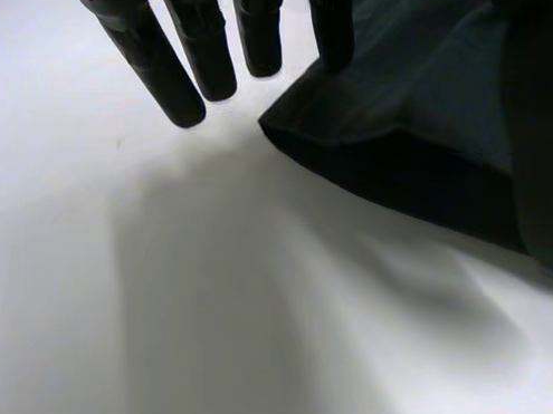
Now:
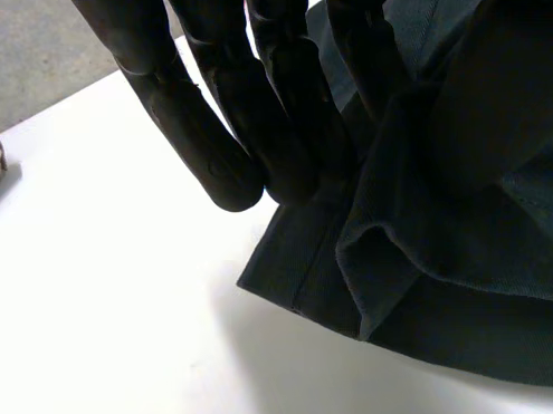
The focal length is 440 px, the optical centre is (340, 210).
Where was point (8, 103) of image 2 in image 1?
out of view
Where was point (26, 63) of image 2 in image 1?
out of view
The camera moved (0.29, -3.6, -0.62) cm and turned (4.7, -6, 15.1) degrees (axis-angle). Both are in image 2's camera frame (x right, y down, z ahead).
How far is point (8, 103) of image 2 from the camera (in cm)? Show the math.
In image 1: out of view, so can't triangulate
Estimated depth ~ 55.7 cm
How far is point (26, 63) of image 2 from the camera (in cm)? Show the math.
In image 1: out of view, so can't triangulate
Estimated depth ~ 54.8 cm
